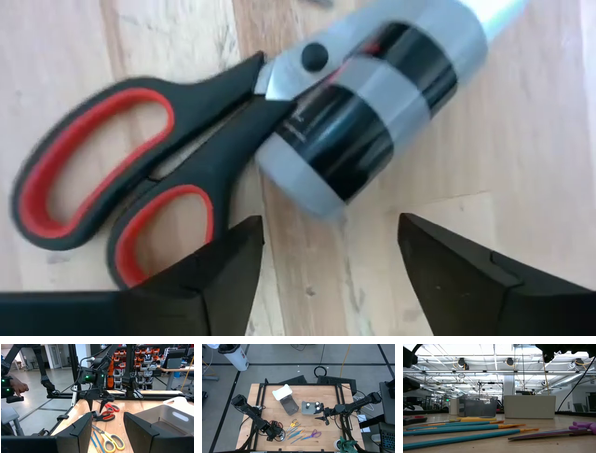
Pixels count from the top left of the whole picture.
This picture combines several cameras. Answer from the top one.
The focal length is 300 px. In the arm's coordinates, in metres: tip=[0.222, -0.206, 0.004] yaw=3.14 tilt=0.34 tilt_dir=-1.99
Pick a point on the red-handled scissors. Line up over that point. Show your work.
Red-handled scissors: at (140, 177)
Where the gripper would land: (321, 217)
Gap right in the image ≈ -0.066 m
Gap up in the image ≈ 0.018 m
Image right, in the arm's axes = (cos(yaw), sin(yaw)) = (cos(3.14), sin(3.14)) = (-1.000, 0.002)
Image up, in the arm's axes = (-sin(yaw), cos(yaw)) = (-0.002, -1.000)
Move = gap right × image right + gap up × image up = -0.066 × (-1.000, 0.002) + 0.018 × (-0.002, -1.000) = (0.066, -0.018) m
New position = tip + move = (0.222, -0.206) + (0.066, -0.018) = (0.288, -0.224) m
Distance to move = √(0.066² + (-0.018)²) = 0.068 m
Lined up already (within 0.02 m)? 0.068 ≥ 0.02, so no
